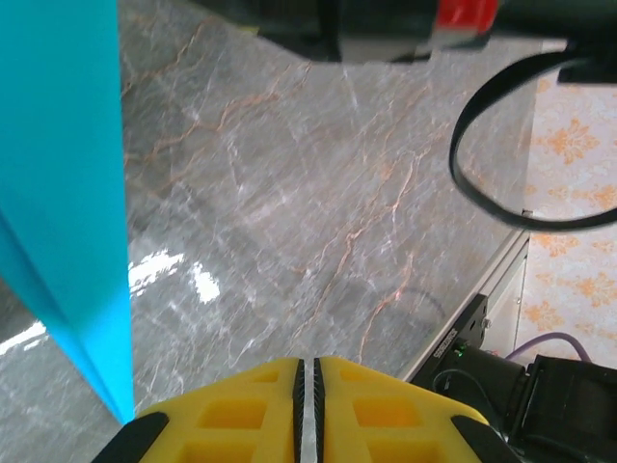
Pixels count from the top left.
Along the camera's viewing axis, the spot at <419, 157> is 10 in out.
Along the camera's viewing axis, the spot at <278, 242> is 6 in out.
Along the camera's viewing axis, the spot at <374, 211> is 9 in out.
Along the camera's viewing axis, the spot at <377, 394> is 3 in out.
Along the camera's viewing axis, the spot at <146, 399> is 5 in out.
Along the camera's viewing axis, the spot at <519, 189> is 18 in out.
